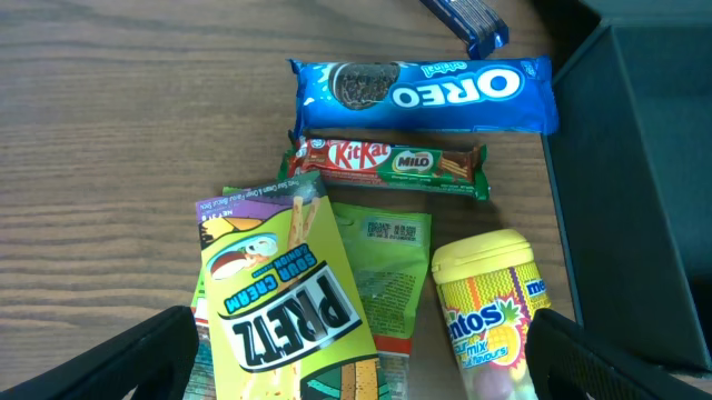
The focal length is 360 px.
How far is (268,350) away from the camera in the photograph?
0.589ft

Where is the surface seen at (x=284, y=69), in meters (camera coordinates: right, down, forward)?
(-0.058, -0.102, 0.279)

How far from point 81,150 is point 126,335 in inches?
9.64

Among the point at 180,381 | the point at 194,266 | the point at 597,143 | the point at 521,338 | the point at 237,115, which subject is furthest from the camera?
the point at 237,115

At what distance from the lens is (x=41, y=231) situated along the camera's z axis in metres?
0.239

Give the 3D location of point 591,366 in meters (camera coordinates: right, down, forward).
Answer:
(0.045, 0.032, 0.069)

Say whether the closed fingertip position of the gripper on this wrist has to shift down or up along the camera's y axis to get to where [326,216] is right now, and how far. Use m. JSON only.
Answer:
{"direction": "up", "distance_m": 0.024}

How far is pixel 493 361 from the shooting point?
0.178 m

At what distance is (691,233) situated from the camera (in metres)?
0.243

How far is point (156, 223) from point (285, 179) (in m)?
0.096

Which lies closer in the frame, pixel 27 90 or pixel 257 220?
pixel 257 220

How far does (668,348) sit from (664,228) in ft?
0.187

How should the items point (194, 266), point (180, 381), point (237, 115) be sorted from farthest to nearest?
point (237, 115) > point (194, 266) > point (180, 381)

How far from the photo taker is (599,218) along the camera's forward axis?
0.213m

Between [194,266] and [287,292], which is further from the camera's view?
[194,266]

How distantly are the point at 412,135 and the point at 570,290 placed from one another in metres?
0.150

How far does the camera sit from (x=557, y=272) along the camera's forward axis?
0.241 m

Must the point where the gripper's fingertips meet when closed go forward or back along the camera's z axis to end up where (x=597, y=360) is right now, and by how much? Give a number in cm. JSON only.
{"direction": "back", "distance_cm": 2.7}

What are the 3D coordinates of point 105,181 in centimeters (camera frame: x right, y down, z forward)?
(-17.8, -1.3, 25.0)

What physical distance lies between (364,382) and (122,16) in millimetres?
328

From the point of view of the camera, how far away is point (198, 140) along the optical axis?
0.261 m

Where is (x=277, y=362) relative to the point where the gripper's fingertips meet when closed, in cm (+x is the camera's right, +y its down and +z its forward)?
(-3.9, 4.6, 8.1)

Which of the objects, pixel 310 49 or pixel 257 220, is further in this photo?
pixel 310 49

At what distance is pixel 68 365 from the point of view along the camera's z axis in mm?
62

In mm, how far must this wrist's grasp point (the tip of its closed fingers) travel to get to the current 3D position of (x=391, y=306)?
130

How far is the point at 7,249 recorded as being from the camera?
235mm

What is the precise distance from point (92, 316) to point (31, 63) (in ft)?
0.667
